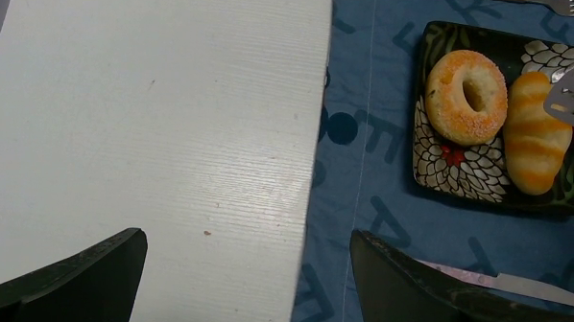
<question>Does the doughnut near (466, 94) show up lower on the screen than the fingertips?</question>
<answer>no</answer>
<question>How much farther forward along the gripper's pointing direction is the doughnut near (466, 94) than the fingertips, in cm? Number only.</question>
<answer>24.7</answer>
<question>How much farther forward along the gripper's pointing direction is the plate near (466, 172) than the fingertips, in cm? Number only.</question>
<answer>18.7</answer>
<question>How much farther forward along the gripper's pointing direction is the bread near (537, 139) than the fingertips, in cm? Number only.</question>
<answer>19.9</answer>
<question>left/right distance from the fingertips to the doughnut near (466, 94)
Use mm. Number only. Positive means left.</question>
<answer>-217</answer>
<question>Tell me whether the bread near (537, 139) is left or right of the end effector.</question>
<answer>right</answer>
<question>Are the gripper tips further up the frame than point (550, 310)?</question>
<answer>yes</answer>
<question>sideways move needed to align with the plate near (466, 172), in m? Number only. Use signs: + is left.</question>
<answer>-0.220</answer>
